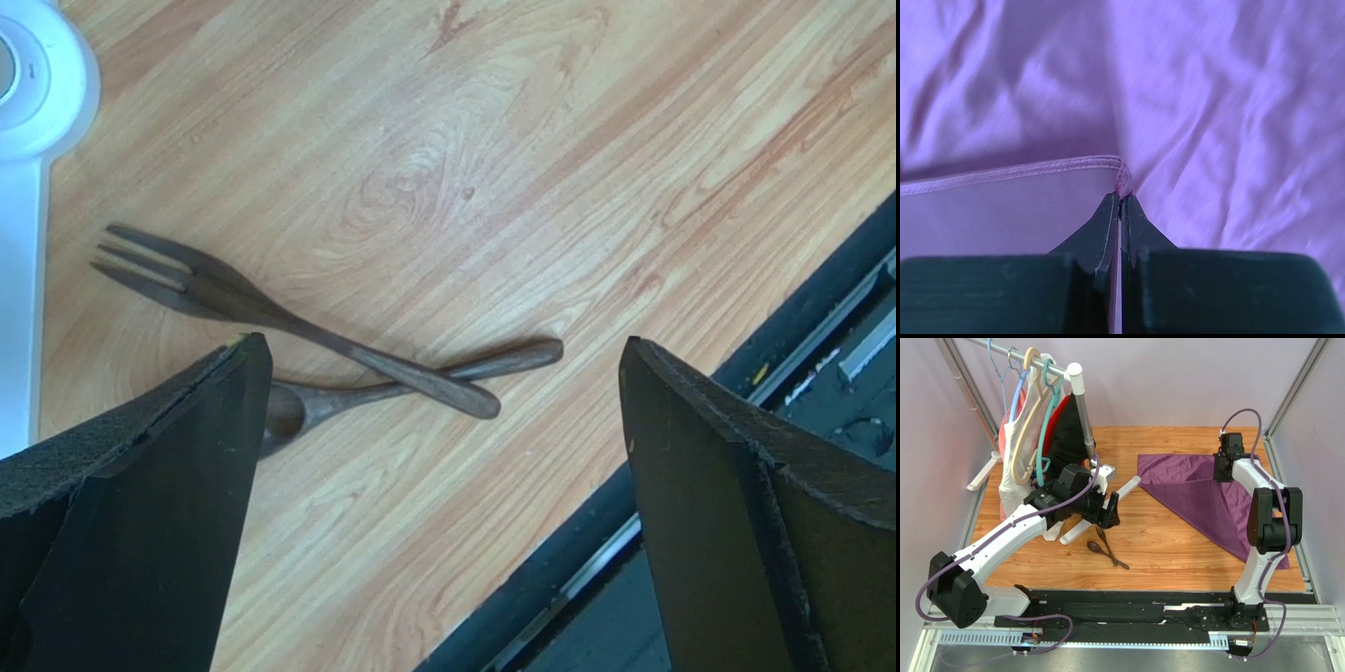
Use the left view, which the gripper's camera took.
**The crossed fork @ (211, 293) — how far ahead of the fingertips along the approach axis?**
Roughly 3.7in ahead of the tips.

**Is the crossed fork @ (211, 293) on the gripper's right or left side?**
Hmm, left.

